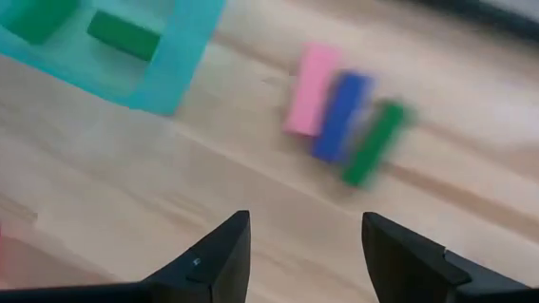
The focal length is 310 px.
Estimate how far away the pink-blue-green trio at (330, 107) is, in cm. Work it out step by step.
True size: about 9.4 cm
Edge pixels: (297, 81), (388, 153)
Size in pixels = sqrt((388 - 297)^2 + (153 - 81)^2) = 116 px
Distance = focal length * true size / size in pixels = 310 * 9.4 / 116 = 25.1 cm
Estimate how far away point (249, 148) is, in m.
0.265
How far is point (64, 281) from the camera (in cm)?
27.1
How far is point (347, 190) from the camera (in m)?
0.254
